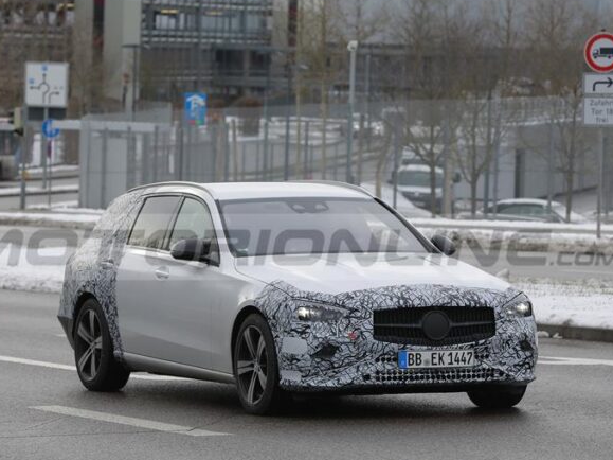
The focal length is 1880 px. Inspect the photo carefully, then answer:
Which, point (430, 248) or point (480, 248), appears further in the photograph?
point (480, 248)

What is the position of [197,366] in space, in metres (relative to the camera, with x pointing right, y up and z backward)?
(-0.73, -0.91, -12.59)

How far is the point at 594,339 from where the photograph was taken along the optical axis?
18190mm

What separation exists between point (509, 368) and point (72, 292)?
3859 mm

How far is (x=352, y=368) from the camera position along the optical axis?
11.5m

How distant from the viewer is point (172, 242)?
1326cm

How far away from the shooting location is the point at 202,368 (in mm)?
12523

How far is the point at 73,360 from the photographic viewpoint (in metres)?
16.0

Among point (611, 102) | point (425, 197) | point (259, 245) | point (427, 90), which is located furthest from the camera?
point (427, 90)

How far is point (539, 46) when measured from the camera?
3054 inches

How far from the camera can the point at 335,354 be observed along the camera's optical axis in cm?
1143

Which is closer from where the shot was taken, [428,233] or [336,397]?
[336,397]

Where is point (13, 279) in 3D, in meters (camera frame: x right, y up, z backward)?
(-4.20, -0.70, -26.78)

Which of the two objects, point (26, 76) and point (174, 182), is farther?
point (26, 76)

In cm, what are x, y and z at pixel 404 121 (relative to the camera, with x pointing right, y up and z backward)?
(261, 288, -4988)

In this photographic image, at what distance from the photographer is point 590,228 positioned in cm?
4178

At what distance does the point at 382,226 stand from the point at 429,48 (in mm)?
67392

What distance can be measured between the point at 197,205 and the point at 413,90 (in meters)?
59.2

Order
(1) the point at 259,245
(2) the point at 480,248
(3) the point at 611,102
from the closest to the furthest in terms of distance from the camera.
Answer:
(1) the point at 259,245 → (3) the point at 611,102 → (2) the point at 480,248

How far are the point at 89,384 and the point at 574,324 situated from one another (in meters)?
6.43

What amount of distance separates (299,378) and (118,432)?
115 centimetres

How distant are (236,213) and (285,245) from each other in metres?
0.55

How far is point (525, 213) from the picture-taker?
48.8m
